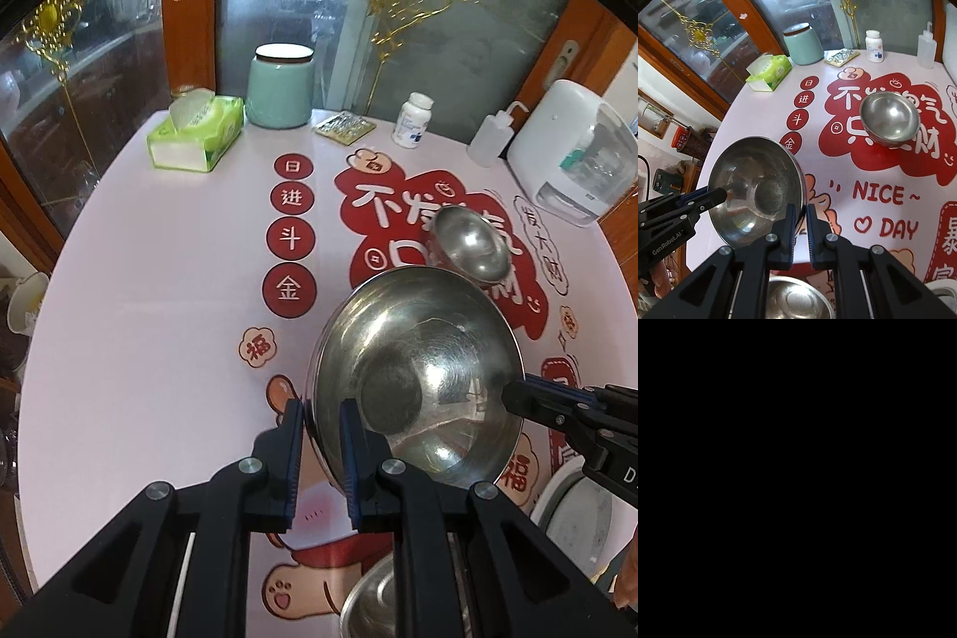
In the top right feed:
[INFO] dist the smaller bowl at (889, 120) to the spot at pixel (783, 231): 259 mm
[INFO] measured depth of the smaller bowl at (889, 120): 233 mm
[INFO] the spot at pixel (819, 115) depth value: 331 mm
[INFO] camera proximity the spot at pixel (673, 135) vs the spot at pixel (762, 46): the spot at pixel (762, 46)
[INFO] the spot at pixel (772, 206)/the spot at pixel (783, 231) closer to camera: the spot at pixel (783, 231)
[INFO] foreground pick, the spot at pixel (789, 274) vs the spot at pixel (675, 174): the spot at pixel (789, 274)
